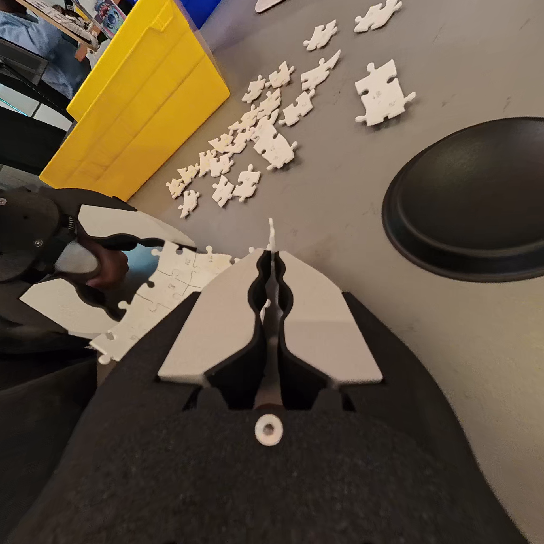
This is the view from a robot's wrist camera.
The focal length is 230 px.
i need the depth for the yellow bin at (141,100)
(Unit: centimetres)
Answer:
Approximately 28.0 cm.
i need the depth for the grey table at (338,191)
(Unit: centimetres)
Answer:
Approximately 16.8 cm.
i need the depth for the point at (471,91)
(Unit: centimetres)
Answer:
Approximately 13.9 cm.
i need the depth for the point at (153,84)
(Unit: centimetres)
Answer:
Approximately 27.1 cm.
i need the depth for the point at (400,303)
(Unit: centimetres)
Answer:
Approximately 12.4 cm.
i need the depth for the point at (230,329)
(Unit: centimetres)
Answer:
Approximately 7.7 cm.
